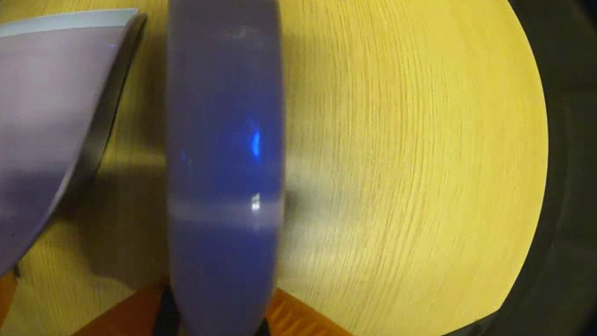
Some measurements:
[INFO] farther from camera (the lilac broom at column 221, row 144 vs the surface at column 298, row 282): The surface at column 298, row 282
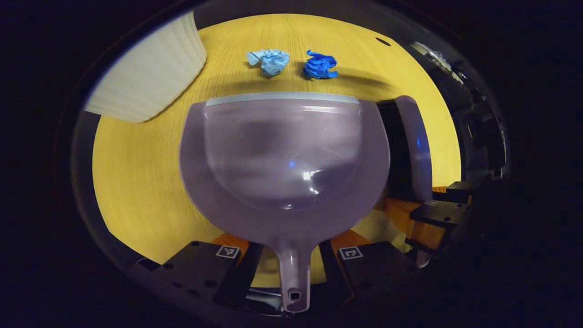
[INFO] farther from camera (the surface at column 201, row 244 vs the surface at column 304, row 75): The surface at column 304, row 75
